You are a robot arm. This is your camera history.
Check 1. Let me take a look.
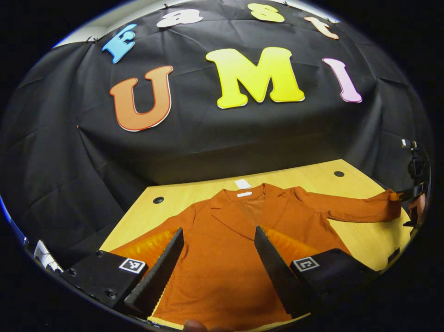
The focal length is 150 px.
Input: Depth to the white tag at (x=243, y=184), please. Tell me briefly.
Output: Around 588 mm.
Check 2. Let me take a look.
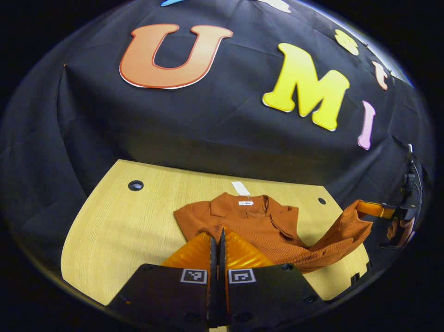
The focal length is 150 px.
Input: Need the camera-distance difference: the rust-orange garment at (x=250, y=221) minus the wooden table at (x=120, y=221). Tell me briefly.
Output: 111 mm, approximately.
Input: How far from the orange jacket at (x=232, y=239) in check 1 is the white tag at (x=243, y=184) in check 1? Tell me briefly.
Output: It comes to 293 mm.
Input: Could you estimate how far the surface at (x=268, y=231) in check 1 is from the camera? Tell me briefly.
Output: The surface at (x=268, y=231) in check 1 sits about 124 mm away.
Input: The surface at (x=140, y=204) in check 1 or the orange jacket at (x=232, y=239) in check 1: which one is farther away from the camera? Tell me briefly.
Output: The surface at (x=140, y=204) in check 1 is further away.
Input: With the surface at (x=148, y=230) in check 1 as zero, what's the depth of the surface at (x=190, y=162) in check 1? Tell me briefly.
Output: About 197 mm further away.
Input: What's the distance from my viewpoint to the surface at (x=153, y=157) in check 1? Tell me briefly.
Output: About 597 mm from the camera.
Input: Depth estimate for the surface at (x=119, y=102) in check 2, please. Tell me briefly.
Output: About 325 mm from the camera.
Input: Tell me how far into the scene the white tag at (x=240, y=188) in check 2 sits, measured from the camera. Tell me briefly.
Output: 537 mm.
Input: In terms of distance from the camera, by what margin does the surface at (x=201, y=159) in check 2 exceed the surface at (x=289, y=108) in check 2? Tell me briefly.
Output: Around 109 mm deeper.
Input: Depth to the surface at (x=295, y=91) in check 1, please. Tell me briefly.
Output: Looks like 443 mm.
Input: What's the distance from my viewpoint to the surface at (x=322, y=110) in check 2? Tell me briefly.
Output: About 403 mm from the camera.
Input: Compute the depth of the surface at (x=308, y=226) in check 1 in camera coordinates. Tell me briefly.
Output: Maybe 319 mm.
